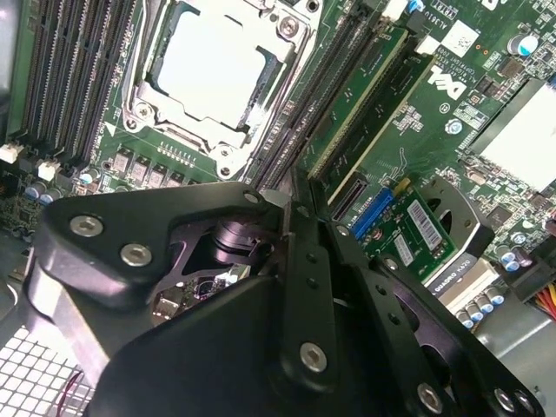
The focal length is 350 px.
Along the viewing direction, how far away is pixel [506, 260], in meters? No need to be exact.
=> Around 0.21 m.
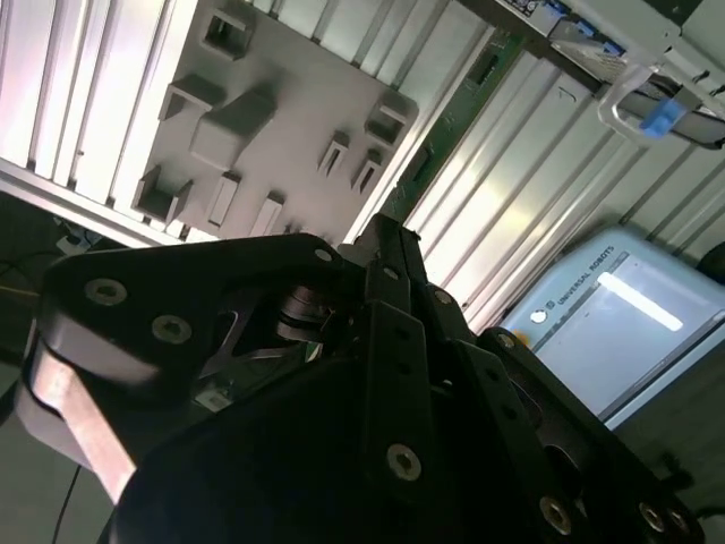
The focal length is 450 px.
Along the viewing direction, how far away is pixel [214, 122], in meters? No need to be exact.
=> Around 0.28 m.
